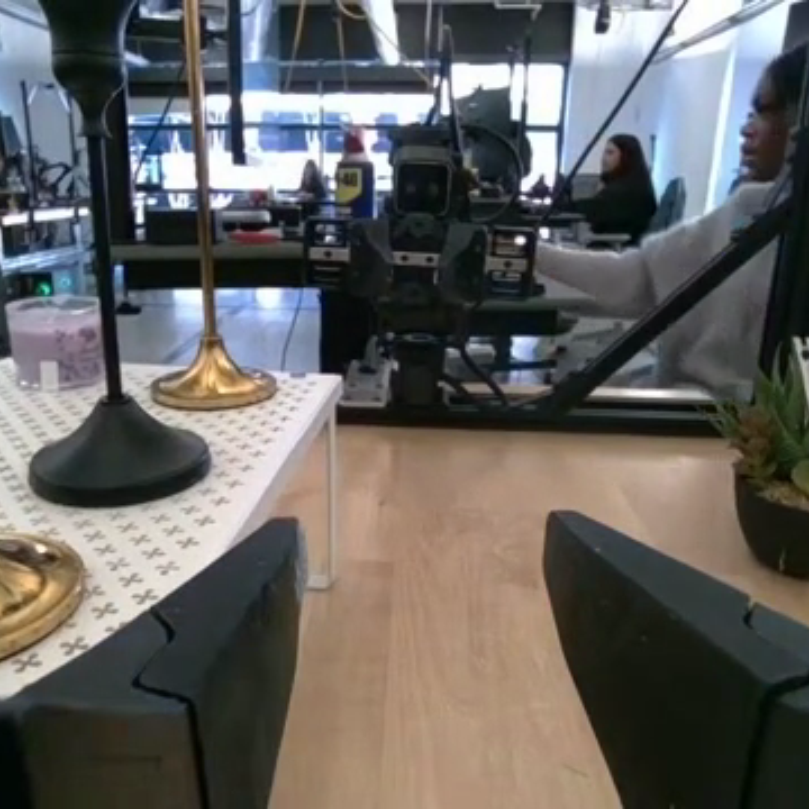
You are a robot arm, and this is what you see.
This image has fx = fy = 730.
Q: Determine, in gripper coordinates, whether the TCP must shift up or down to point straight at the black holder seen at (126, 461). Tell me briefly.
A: It's down in the gripper's frame.
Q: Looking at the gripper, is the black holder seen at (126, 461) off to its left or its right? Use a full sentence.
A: To bring the tool in line with the black holder seen at (126, 461), nudge it left.
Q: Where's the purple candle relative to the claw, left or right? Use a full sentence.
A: To bring the tool in line with the purple candle, nudge it left.
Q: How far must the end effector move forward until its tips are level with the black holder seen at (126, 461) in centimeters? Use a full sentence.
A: Depth-wise, along the approach, the black holder seen at (126, 461) lies in front of the fingers by 14.8 centimeters.
